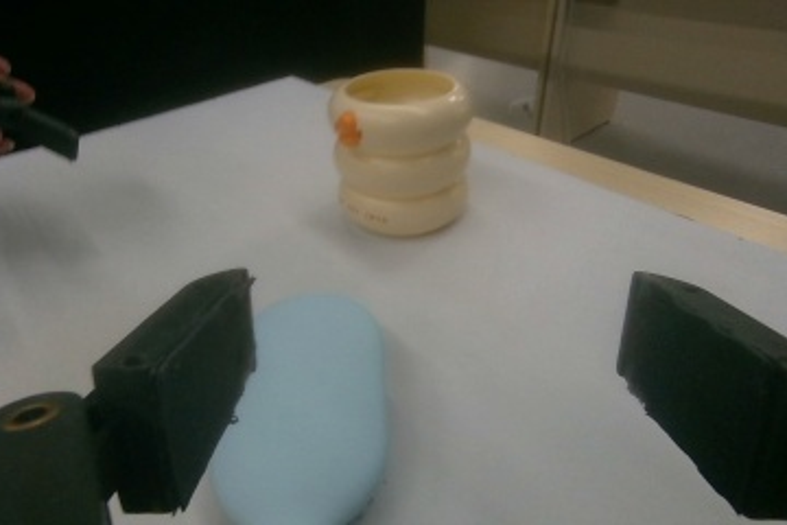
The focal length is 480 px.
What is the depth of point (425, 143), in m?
0.310
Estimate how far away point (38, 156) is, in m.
0.497
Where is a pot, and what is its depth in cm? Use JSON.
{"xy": [401, 147], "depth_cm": 30.9}
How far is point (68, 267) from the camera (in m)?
0.346
